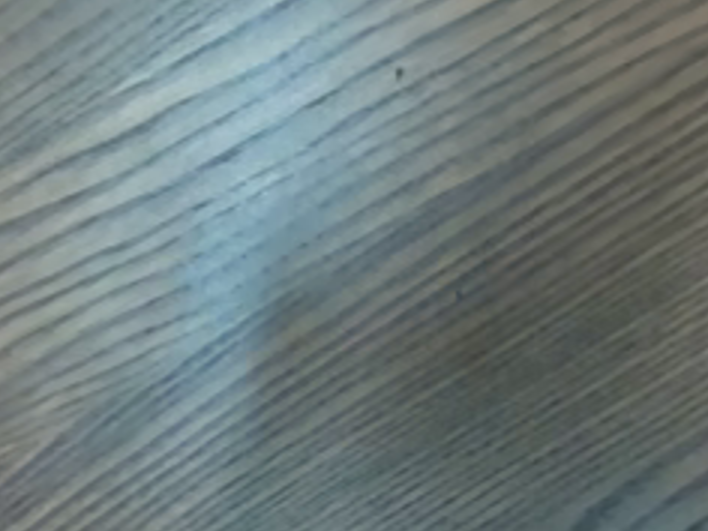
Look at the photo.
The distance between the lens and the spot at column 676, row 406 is 269 mm.
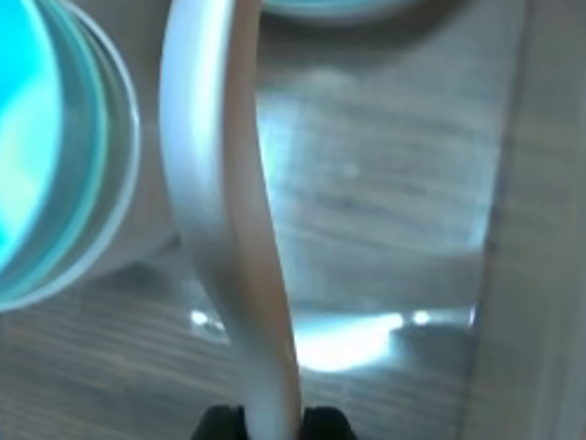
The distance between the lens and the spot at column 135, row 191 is 176 mm.
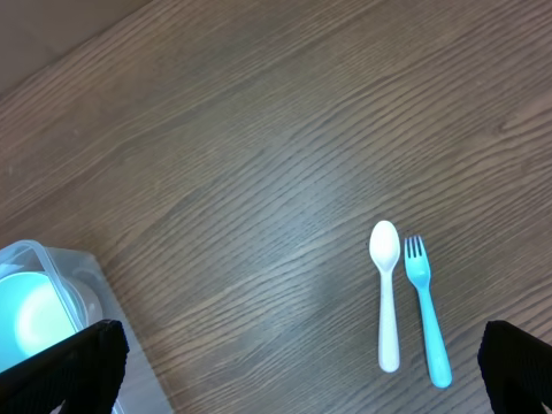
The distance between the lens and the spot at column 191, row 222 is 450 mm.
